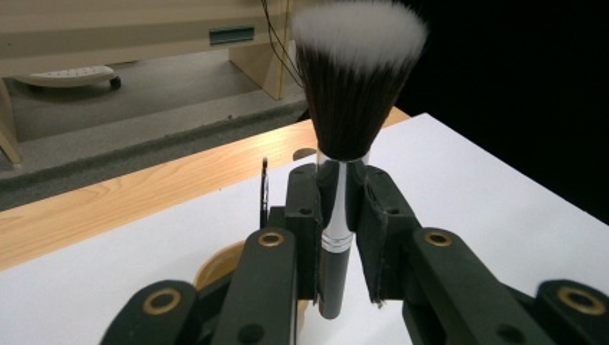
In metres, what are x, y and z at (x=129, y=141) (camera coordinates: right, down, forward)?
(-0.754, -0.135, 1.335)

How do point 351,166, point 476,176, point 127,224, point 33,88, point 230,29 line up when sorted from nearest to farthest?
point 351,166 → point 127,224 → point 476,176 → point 230,29 → point 33,88

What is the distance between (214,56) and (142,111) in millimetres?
755

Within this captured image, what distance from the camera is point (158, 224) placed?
1.034 ft

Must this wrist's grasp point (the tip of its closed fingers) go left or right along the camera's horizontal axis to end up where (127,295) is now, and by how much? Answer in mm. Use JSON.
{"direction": "left", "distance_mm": 159}

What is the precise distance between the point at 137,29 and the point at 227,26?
36.0 centimetres

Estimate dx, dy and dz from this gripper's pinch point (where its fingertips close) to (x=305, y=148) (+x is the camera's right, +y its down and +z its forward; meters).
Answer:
(-0.010, -0.044, 0.358)

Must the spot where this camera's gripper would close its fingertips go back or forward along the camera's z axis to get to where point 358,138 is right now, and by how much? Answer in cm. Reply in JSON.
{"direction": "back", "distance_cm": 3.3}

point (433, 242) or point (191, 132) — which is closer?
point (433, 242)

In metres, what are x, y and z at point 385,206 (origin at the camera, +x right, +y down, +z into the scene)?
(0.021, 0.009, 0.082)

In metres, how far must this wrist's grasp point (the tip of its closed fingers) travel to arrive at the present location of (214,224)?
0.24

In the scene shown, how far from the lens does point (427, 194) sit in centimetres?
40.2

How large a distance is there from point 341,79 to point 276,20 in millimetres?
1547

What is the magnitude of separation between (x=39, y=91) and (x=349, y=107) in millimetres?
2001

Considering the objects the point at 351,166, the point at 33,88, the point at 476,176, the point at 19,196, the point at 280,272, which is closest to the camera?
the point at 280,272

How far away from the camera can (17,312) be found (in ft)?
0.79

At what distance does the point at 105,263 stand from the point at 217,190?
12.8cm

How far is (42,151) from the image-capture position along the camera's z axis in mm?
1232

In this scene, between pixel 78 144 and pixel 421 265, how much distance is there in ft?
5.13

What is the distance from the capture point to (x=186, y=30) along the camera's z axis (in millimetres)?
1249

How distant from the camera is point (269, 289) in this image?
5.6 cm

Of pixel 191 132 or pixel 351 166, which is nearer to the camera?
pixel 351 166

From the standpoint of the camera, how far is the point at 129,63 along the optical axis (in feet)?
6.08

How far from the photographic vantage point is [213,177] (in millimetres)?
401

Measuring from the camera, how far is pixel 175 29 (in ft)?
4.00

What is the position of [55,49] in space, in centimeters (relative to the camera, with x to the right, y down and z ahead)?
(-84.1, -41.5, 104.1)

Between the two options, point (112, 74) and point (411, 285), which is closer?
point (411, 285)
